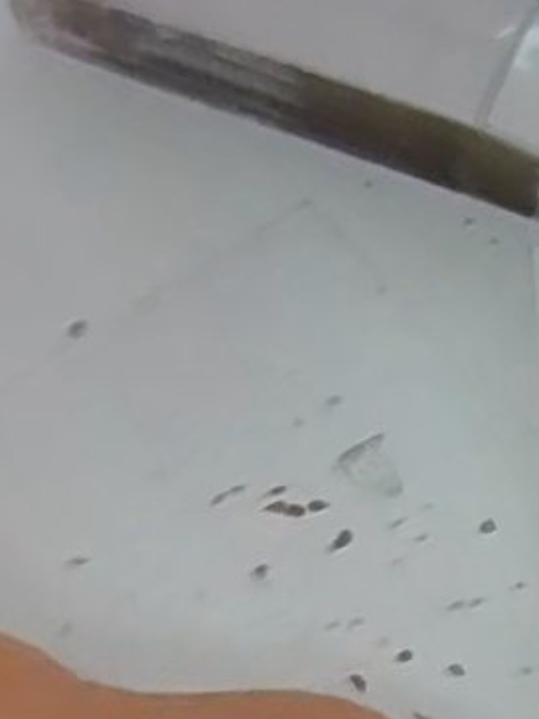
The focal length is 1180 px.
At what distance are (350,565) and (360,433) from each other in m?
0.037

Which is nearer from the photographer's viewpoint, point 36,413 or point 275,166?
point 36,413

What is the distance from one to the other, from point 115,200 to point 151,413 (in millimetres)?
78

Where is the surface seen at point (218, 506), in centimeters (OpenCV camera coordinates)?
(-1.3, 3.7, 29.8)

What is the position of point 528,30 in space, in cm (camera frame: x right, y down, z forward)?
(7.6, -9.6, 34.0)

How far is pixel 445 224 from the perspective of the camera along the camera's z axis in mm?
351

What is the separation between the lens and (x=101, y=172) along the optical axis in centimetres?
36.5

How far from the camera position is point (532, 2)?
1.130 ft

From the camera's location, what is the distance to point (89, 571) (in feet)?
0.949

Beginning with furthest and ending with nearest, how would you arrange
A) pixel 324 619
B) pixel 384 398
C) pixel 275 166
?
pixel 275 166, pixel 384 398, pixel 324 619

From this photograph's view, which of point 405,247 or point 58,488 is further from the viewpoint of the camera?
point 405,247

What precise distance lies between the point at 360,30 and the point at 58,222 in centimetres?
10.5

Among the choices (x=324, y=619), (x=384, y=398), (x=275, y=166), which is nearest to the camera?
(x=324, y=619)

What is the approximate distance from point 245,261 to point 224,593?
0.102 metres

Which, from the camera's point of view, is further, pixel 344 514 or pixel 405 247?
pixel 405 247

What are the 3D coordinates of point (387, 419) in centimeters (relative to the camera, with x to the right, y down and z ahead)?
(3.1, 1.6, 31.1)

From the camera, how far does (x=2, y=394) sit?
0.320 m

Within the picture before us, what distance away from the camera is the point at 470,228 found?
351 millimetres

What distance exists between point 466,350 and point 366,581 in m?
0.071

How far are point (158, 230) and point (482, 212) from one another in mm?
98

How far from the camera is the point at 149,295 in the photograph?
0.339 meters

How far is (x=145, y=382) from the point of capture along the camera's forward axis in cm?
32.1

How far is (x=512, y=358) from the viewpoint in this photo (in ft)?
1.031
